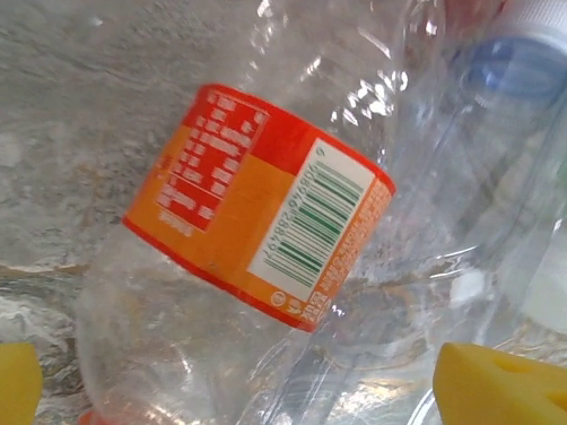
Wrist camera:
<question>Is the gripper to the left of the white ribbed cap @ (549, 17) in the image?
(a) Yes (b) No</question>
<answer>a</answer>
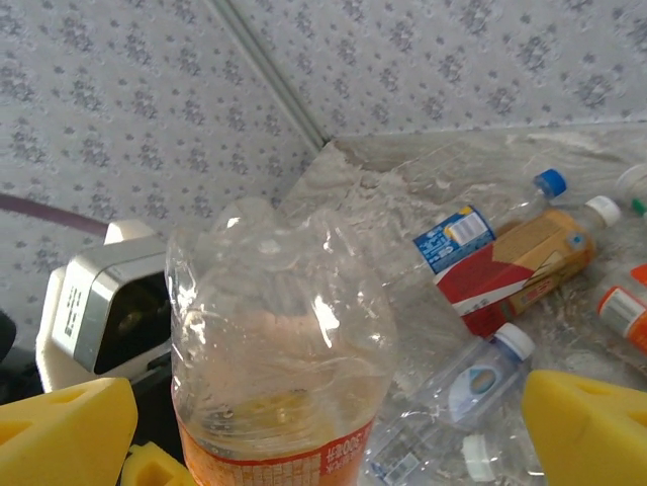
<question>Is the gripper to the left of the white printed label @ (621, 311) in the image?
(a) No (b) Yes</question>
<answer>b</answer>
